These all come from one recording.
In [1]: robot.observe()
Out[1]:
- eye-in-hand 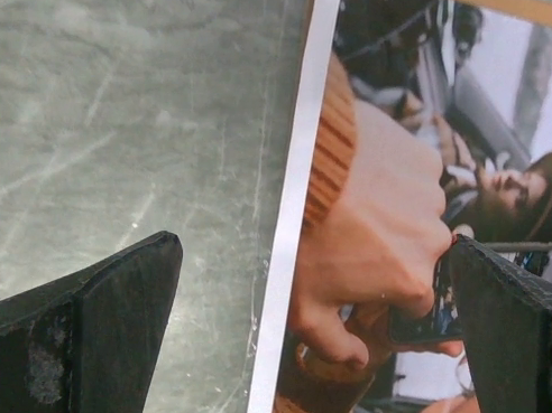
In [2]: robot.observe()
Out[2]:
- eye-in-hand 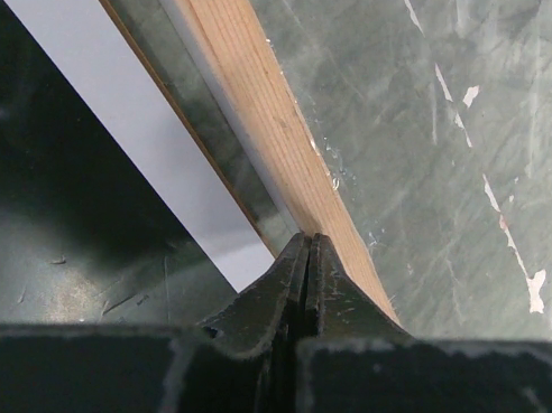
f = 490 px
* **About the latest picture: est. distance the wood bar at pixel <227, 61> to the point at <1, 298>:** 8.8 centimetres.
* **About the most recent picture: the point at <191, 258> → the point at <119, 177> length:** 3.5 centimetres.
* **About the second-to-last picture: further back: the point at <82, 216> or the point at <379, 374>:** The point at <379, 374>.
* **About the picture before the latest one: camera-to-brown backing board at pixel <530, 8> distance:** 30.3 centimetres.
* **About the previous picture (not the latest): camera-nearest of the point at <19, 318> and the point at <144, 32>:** The point at <19, 318>.
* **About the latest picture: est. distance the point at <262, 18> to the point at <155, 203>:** 6.1 centimetres.
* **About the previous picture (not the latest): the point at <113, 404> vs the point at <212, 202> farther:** The point at <212, 202>.
